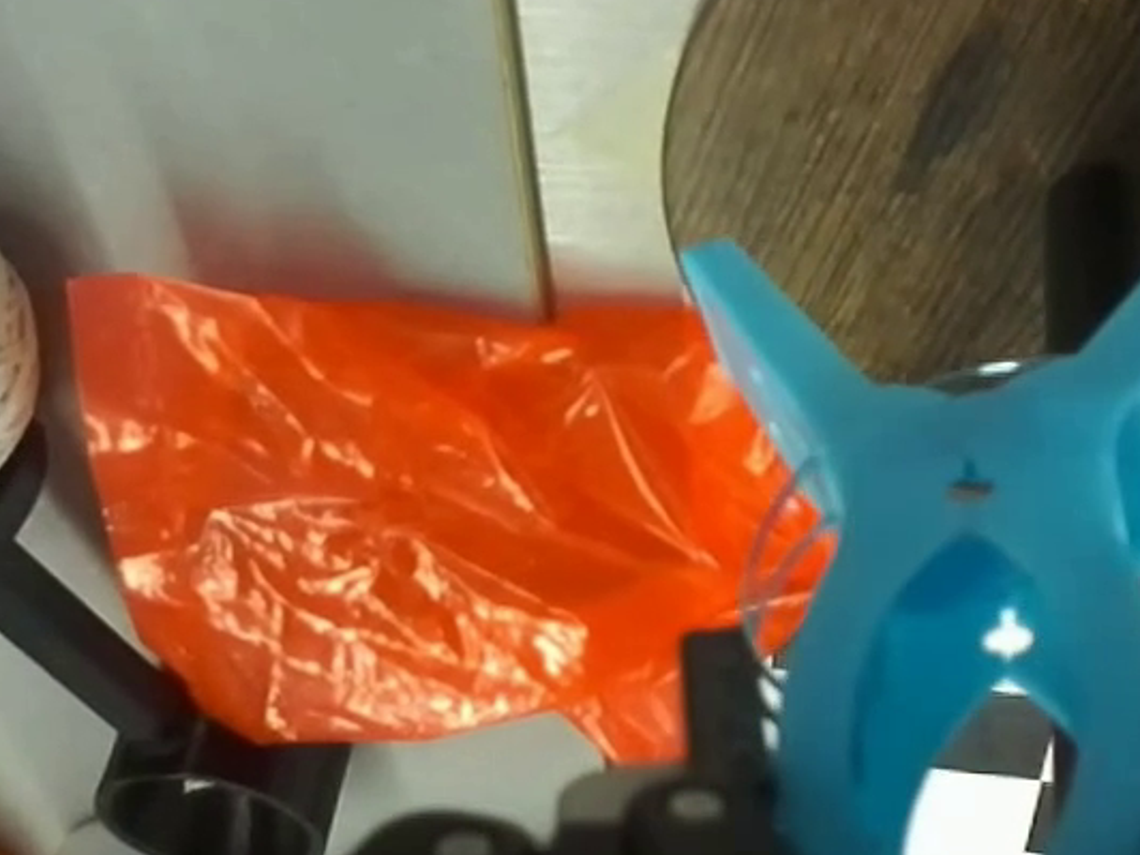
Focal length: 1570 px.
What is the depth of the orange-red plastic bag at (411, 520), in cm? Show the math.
Physical size ≈ 15.8 cm
Opposite edges: (103, 505), (753, 538)
Size in the image = √((753 − 103)² + (538 − 505)²) = 651 px
Depth = focal length × physical size / size in the image = 1570 × 15.8 / 651 = 38.1 cm
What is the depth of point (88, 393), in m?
0.348
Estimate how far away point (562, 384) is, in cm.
35.4
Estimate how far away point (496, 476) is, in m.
0.372
